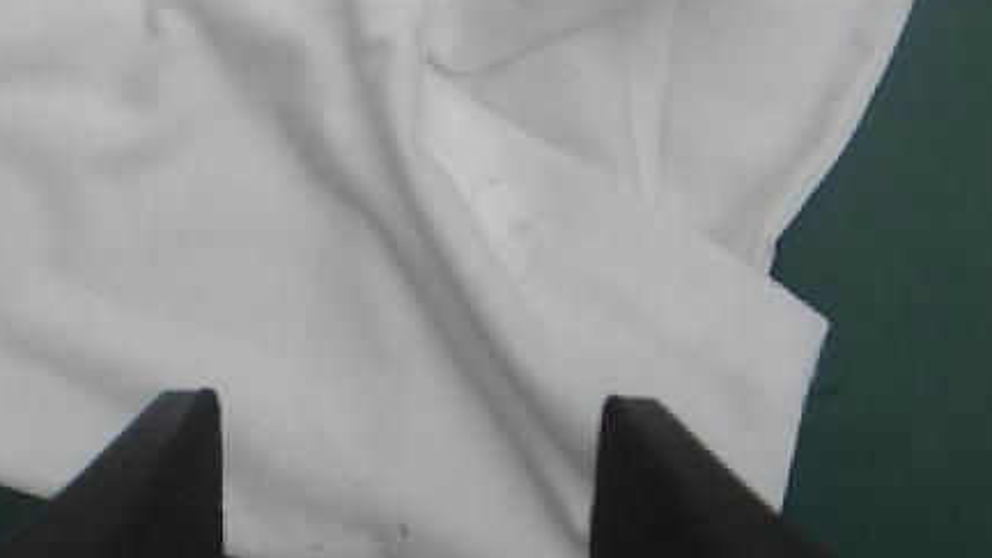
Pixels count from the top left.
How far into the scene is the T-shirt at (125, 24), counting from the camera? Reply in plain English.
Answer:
I'd say 31.7 centimetres.
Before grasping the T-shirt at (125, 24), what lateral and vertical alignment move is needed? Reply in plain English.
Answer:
Translate 7.7 centimetres left and 0.1 centimetres up.
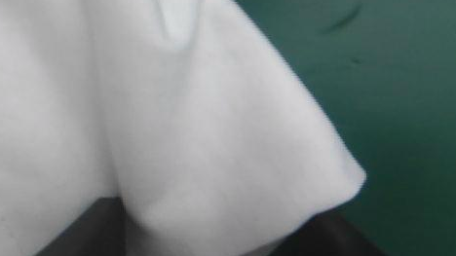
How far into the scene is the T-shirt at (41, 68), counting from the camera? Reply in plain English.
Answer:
I'd say 10.7 centimetres.
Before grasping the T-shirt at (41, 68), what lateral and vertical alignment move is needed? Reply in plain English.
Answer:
Translate 3.8 centimetres left and 4.3 centimetres up.
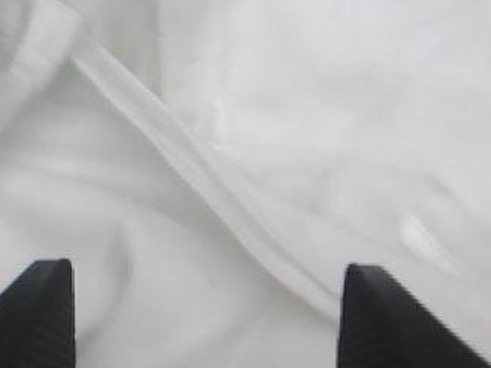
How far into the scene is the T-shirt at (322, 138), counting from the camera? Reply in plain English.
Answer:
I'd say 25.4 centimetres.
